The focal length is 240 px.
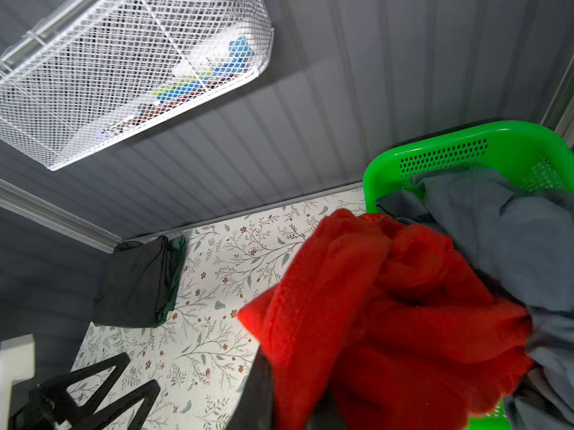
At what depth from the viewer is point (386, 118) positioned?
428mm

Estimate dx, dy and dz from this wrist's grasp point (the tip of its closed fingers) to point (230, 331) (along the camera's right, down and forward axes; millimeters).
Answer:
(-118, 180, 417)

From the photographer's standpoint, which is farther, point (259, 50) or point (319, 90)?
point (319, 90)

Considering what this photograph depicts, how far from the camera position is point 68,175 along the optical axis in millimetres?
598

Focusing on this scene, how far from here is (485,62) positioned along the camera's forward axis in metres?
0.34

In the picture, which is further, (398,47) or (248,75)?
(398,47)

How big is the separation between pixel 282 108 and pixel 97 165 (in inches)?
18.12

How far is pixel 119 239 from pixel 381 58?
3.146ft

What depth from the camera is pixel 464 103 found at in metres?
0.40

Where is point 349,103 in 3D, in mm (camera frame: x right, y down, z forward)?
(106, -179, 407)

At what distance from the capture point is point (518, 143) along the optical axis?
362 mm

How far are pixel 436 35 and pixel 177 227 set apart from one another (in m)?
0.78

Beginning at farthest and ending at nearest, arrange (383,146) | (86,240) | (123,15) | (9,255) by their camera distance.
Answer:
(86,240) > (9,255) > (383,146) > (123,15)

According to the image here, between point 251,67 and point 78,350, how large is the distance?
93.3 centimetres

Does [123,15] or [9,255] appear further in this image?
[9,255]

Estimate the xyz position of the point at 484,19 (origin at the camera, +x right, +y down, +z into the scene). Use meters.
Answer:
(0.254, -0.236, 0.302)

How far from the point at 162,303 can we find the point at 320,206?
437 mm

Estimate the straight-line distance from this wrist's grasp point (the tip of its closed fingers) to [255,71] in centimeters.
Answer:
23.9

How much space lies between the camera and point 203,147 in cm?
50.5

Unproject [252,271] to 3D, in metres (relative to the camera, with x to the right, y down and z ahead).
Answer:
(-0.079, 0.121, 0.558)

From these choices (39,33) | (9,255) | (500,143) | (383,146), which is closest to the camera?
(39,33)

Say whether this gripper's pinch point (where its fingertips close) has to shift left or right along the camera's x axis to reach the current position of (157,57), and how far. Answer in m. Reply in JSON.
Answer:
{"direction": "left", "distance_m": 0.153}

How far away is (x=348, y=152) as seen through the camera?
49.8cm

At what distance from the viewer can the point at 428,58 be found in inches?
13.55

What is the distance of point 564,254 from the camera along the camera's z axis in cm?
17.2

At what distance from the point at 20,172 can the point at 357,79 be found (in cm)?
80.0

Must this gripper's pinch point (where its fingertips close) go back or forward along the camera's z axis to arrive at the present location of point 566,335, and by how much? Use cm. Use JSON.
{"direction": "forward", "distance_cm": 5.6}
